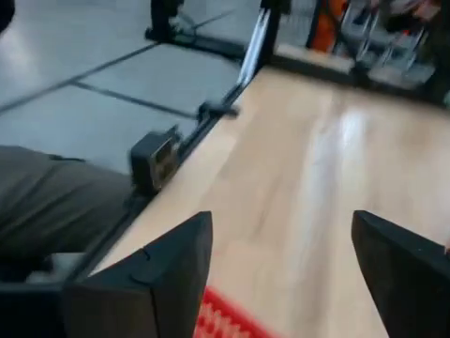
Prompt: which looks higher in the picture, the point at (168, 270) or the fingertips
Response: The fingertips are higher in the picture.

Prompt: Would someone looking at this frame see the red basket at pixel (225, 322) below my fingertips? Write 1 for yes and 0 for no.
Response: 1.

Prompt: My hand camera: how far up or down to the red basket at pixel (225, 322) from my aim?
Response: The gripper's vertical error to the red basket at pixel (225, 322), expressed in its own frame, is 3.7 inches down.

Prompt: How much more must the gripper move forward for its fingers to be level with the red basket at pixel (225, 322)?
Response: The approach depth from the fingertips to the red basket at pixel (225, 322) is about 1.7 inches.

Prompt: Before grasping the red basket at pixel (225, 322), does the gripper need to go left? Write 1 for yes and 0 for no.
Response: 1

